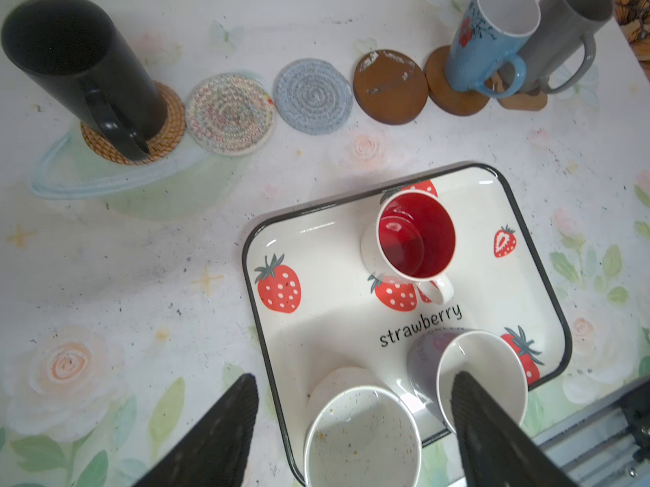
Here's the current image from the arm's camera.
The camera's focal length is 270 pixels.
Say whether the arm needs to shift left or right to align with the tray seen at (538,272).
Right.
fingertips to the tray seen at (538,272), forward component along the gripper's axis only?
Approximately 24 centimeters.
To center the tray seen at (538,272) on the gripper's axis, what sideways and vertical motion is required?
Right by 24 centimeters / down by 12 centimeters.
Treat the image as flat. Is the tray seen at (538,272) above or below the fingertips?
Above.
